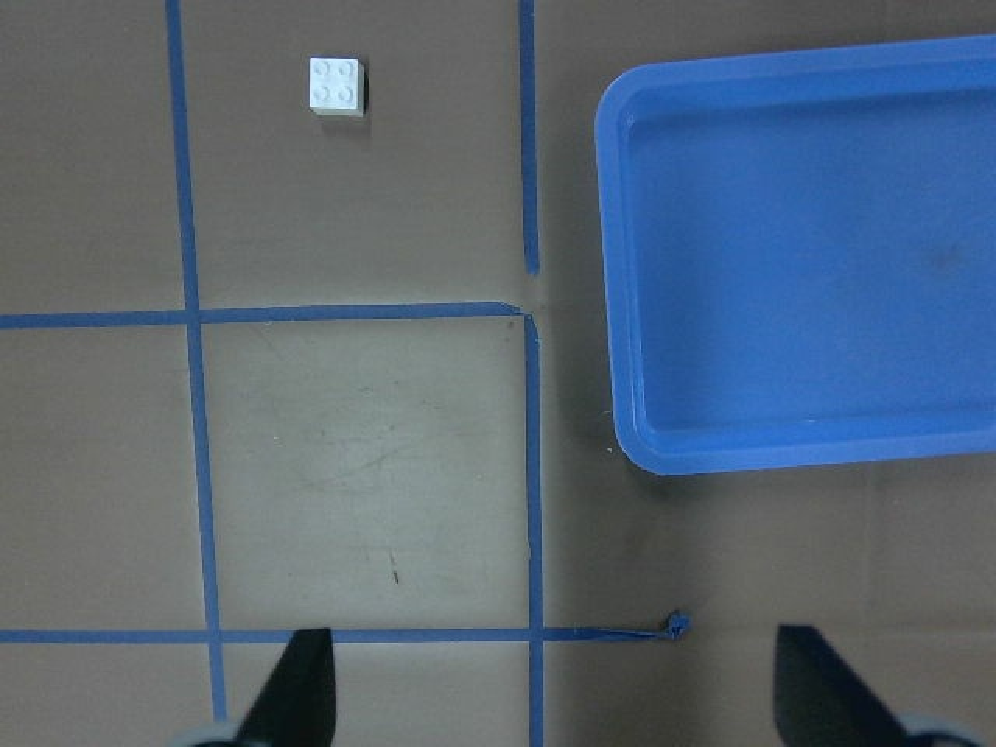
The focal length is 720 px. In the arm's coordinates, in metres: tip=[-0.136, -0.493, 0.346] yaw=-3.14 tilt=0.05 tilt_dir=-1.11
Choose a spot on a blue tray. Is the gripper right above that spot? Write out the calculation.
Blue tray: pixel (800, 198)
Spot straight below the gripper: (534, 421)
Error right in the image ≈ 0.183 m
Error up in the image ≈ 0.151 m
Image right, in the arm's axes = (cos(yaw), sin(yaw)) = (cos(-3.14), sin(-3.14)) = (-1.000, -0.002)
Image up, in the arm's axes = (-sin(yaw), cos(yaw)) = (0.002, -1.000)
Move = error right × image right + error up × image up = 0.183 × (-1.000, -0.002) + 0.151 × (0.002, -1.000) = (-0.183, -0.151) m
Goal = tip + move = (-0.136, -0.493) + (-0.183, -0.151) = (-0.319, -0.644) m
Length of the move = √((-0.183)² + (-0.151)²) = 0.237 m
Lined up (within 0.02 m)? 0.237 ≥ 0.02, so no
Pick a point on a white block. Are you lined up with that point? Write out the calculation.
White block: pixel (333, 77)
Spot straight below the gripper: (534, 421)
Error right in the image ≈ -0.129 m
Error up in the image ≈ 0.234 m
Image right, in the arm's axes = (cos(yaw), sin(yaw)) = (cos(-3.14), sin(-3.14)) = (-1.000, -0.002)
Image up, in the arm's axes = (-sin(yaw), cos(yaw)) = (0.002, -1.000)
Move = error right × image right + error up × image up = -0.129 × (-1.000, -0.002) + 0.234 × (0.002, -1.000) = (0.129, -0.234) m
Goal = tip + move = (-0.136, -0.493) + (0.129, -0.234) = (-0.007, -0.727) m
Length of the move = √(0.129² + (-0.234)²) = 0.267 m
Lined up (within 0.02 m)? 0.267 ≥ 0.02, so no
